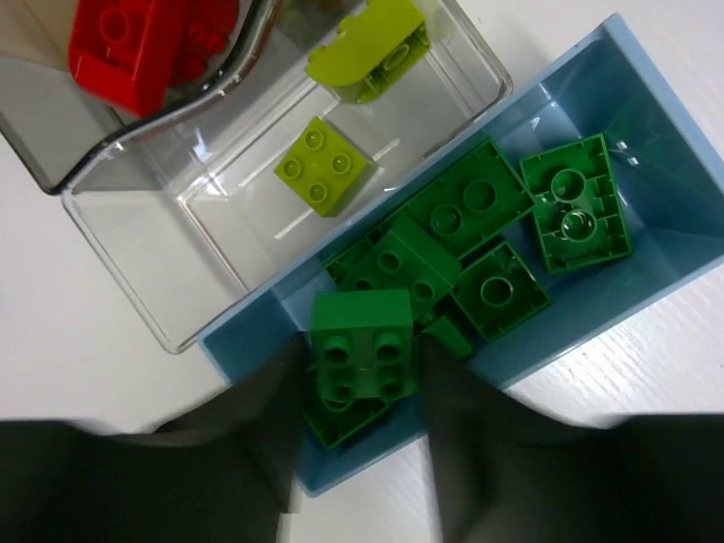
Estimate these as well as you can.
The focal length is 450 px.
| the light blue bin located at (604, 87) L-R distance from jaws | Right by 0.077 m. |
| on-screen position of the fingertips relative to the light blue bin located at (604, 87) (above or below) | Below. |
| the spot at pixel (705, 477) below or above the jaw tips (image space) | Below. |
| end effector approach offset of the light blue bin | 0.053 m. |
